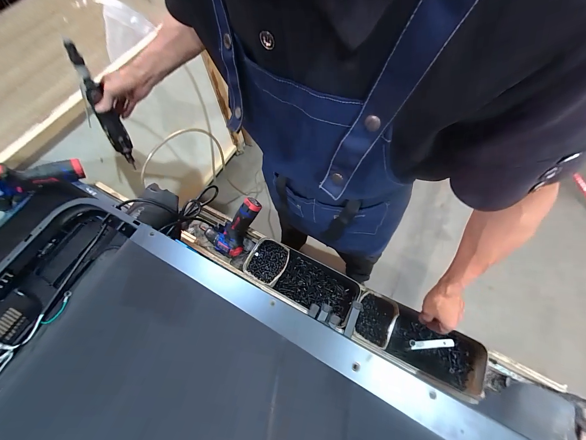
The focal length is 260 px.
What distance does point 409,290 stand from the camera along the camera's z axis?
51.84 inches

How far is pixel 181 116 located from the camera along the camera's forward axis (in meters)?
1.212

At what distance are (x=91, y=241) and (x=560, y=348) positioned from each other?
6.227ft

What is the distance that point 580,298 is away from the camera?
1315 mm

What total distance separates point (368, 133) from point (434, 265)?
1386mm

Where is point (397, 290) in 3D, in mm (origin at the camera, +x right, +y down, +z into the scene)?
(535, 361, 1303)

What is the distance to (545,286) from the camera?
4.341 feet

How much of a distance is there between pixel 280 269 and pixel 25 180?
2.407 feet

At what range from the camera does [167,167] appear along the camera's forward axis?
1228 mm

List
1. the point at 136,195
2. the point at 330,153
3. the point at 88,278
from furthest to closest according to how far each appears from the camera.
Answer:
the point at 136,195 → the point at 88,278 → the point at 330,153

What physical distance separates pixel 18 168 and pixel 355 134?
3.015 ft

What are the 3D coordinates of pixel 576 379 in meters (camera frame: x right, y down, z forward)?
(1.270, 0.713, 1.146)

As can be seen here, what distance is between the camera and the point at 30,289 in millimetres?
497

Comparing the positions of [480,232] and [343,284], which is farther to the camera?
[343,284]

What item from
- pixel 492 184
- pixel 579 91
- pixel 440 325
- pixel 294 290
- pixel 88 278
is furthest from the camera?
pixel 294 290

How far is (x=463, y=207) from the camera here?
55.81 inches

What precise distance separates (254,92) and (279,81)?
68 mm

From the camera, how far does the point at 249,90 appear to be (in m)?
0.315

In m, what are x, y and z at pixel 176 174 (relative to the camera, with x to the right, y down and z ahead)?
(-0.580, -0.224, 1.275)

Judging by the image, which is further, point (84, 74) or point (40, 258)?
point (84, 74)

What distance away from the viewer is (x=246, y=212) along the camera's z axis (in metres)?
0.750

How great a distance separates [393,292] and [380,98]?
4.177 ft
